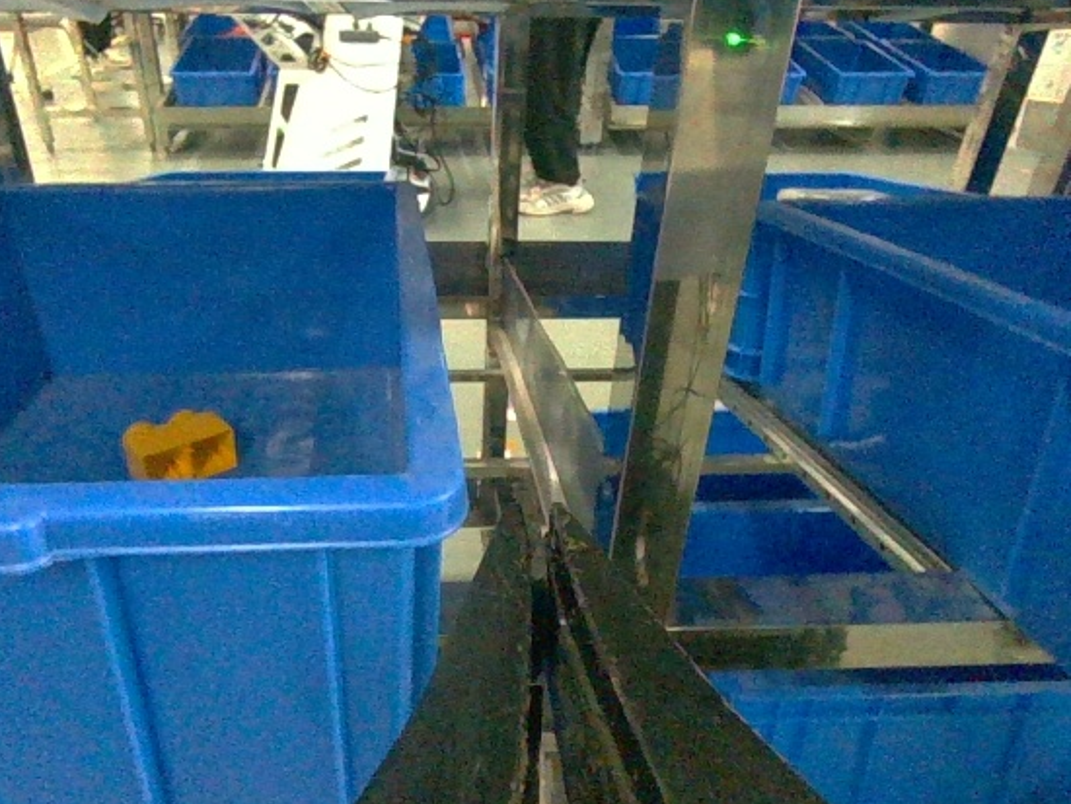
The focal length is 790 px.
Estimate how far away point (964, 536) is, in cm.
45.6
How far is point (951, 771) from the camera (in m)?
0.71
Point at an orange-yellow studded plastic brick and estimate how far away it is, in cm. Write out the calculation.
Pixel: (180, 444)
Edge pixels: (123, 444), (238, 444)
Size in the image = 238 - 123 = 115 px
True size ~ 7.4 cm
Distance from the camera = focal length * true size / size in the image = 790 * 7.4 / 115 = 50.8 cm
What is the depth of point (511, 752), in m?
0.06
